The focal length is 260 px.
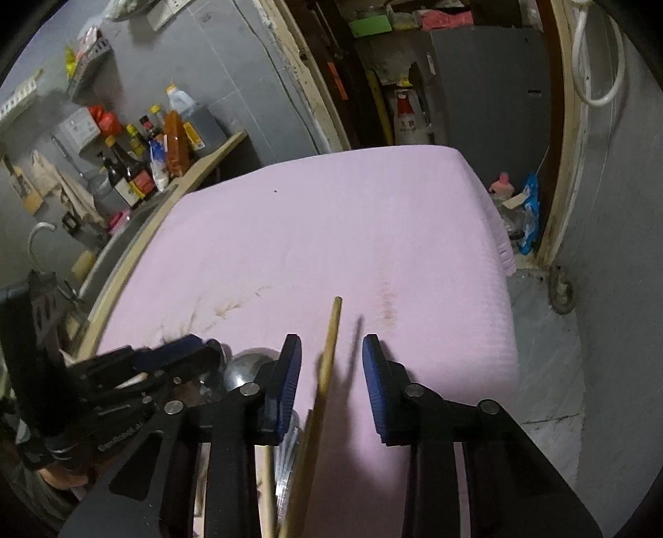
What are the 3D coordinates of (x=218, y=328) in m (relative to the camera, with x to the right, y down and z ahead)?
(-0.086, 0.041, 0.183)

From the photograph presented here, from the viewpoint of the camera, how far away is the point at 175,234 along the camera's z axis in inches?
12.61

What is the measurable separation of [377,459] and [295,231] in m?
0.179

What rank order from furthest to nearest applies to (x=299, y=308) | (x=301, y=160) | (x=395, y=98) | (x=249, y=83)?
1. (x=395, y=98)
2. (x=249, y=83)
3. (x=301, y=160)
4. (x=299, y=308)

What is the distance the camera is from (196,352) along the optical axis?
0.493 ft

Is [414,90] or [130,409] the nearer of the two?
[130,409]

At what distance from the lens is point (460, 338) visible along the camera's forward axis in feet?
0.380

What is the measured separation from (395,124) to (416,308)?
1.565 metres

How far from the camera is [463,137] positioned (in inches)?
30.32

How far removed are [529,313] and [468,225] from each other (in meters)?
0.832

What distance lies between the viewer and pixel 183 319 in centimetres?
20.4

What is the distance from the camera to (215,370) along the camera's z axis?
0.515ft

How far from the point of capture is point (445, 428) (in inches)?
2.22

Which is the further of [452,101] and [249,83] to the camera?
[452,101]

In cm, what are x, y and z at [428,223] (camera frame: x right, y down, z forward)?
(7.1, -3.8, 16.9)

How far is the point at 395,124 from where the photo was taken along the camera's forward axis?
52.25 inches

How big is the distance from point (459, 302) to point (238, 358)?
0.448ft

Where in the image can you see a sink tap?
(44, 225)
